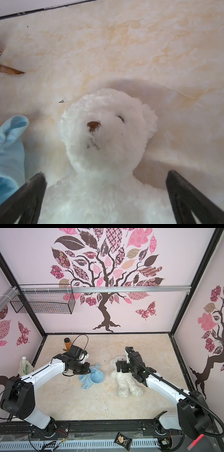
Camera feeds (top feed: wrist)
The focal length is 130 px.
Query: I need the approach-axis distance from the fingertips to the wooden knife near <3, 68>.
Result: 32.0 centimetres
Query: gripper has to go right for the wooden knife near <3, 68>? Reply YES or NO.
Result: NO
